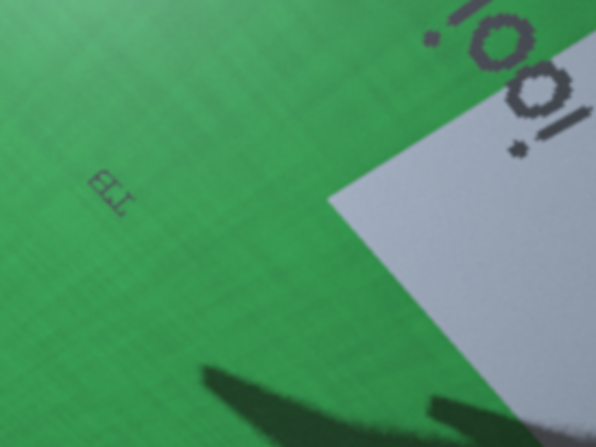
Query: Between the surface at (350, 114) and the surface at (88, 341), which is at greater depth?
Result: The surface at (88, 341) sits farther back.
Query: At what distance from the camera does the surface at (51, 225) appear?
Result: The depth is 13.3 cm.
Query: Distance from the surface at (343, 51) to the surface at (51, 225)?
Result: That's roughly 8.0 cm.
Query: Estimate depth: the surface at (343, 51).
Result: 10.0 cm from the camera.
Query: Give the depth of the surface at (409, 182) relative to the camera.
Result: That's 11.2 cm.
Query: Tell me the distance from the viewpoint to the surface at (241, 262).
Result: It's roughly 12.8 cm from the lens.
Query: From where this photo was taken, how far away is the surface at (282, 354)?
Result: I'd say 14.0 cm.
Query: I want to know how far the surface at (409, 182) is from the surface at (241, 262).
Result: 4.0 cm or so.
